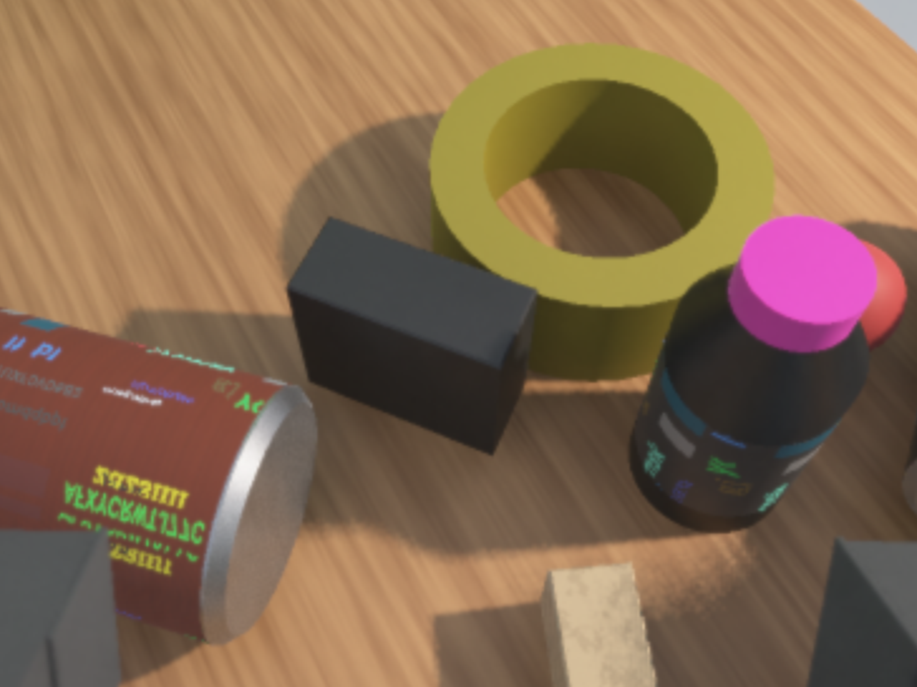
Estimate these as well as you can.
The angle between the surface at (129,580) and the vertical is 30 degrees.
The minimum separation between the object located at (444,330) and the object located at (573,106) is 0.6 centimeters.
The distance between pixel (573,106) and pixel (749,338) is 14.7 centimeters.
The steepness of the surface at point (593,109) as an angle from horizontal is 90 degrees.
